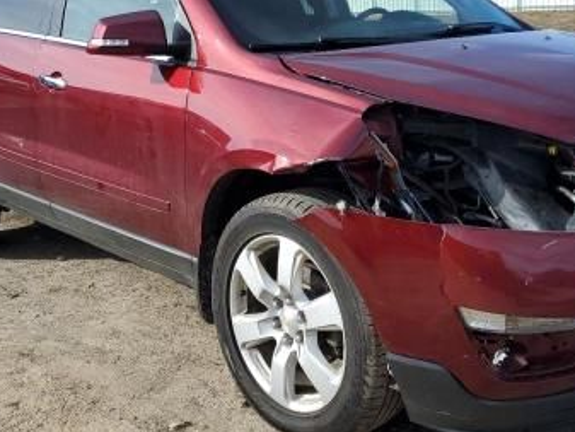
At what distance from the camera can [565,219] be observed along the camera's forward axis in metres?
2.72

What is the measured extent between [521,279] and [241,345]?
1175 mm

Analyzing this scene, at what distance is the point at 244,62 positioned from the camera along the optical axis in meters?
3.33

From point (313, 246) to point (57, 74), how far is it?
1893mm

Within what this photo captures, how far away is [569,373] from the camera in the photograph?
104 inches

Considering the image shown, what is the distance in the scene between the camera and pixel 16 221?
6.43 metres

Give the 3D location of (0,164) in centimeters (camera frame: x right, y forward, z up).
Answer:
(-148, 493, 27)

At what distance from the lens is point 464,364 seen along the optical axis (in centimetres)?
265

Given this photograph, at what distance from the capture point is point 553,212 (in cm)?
274

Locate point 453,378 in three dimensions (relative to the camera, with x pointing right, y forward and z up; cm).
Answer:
(48, 268, -47)

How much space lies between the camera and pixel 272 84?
318 cm

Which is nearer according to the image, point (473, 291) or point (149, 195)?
point (473, 291)

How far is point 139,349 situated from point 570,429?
1865 mm

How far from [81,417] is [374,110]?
1604 mm

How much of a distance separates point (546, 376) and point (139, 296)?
2617 millimetres

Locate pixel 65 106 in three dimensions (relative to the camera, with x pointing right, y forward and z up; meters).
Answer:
(-0.99, 4.23, 0.49)

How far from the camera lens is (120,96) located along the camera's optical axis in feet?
12.7

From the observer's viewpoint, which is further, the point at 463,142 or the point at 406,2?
the point at 406,2

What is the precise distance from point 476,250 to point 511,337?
286mm

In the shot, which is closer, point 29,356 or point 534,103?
point 534,103

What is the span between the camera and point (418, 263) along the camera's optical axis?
2662 millimetres

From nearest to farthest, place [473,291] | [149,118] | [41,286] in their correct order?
[473,291] → [149,118] → [41,286]

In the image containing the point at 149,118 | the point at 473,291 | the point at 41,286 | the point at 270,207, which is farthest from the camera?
the point at 41,286
